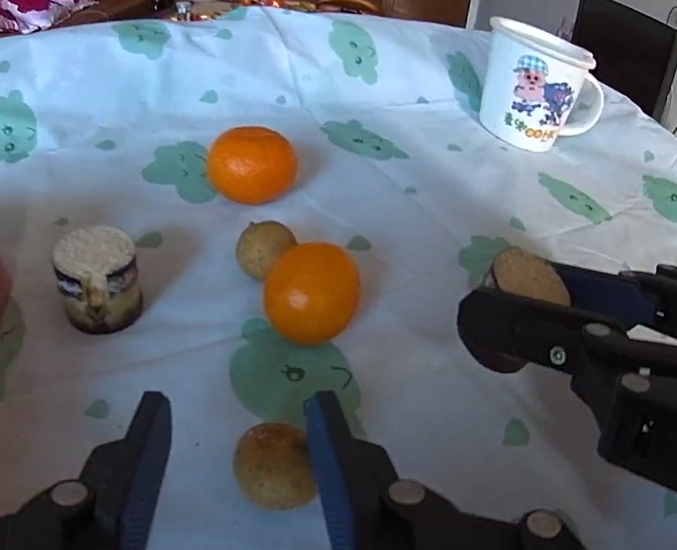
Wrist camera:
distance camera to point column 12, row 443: 11.7cm
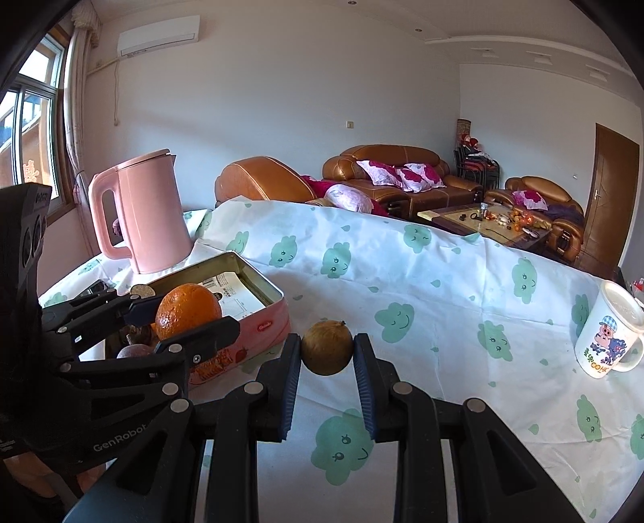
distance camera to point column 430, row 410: 6.2cm
